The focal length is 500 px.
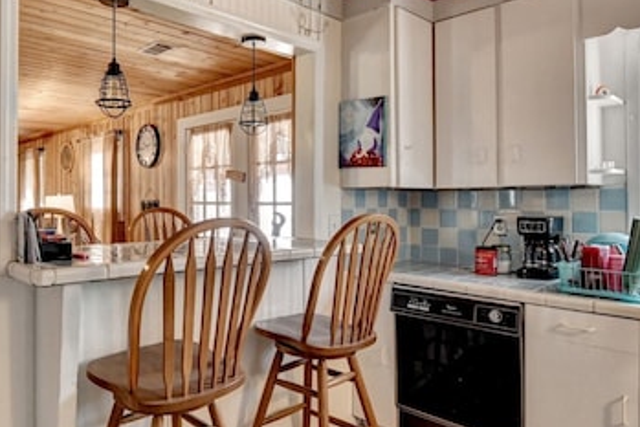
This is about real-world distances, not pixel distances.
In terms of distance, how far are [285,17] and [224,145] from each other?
6.64 ft

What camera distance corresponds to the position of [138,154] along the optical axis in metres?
5.24

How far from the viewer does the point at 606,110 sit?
267 cm

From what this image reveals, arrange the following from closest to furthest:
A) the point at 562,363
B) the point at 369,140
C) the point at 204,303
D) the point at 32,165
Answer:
1. the point at 204,303
2. the point at 562,363
3. the point at 369,140
4. the point at 32,165

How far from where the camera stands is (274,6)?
239 cm

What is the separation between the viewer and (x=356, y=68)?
273 cm

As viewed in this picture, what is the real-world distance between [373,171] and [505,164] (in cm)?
65

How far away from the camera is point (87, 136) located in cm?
609

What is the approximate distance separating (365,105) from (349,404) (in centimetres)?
150

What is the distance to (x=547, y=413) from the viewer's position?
2183mm

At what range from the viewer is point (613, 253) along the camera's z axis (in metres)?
2.17

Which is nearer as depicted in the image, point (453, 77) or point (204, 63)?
point (453, 77)

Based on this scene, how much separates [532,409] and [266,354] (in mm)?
1091

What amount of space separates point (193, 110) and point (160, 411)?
145 inches

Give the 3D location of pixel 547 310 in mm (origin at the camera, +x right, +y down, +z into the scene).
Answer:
(873, 378, 2166)

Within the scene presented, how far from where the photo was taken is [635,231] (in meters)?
2.13

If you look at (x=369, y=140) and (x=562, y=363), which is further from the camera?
(x=369, y=140)

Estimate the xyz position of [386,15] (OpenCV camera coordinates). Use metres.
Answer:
(0.32, -1.01, 2.61)

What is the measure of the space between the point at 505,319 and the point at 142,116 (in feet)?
14.1

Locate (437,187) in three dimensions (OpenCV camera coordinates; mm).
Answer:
(620, -148, 2898)

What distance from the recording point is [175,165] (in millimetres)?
4788

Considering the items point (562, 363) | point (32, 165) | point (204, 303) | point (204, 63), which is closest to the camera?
point (204, 303)
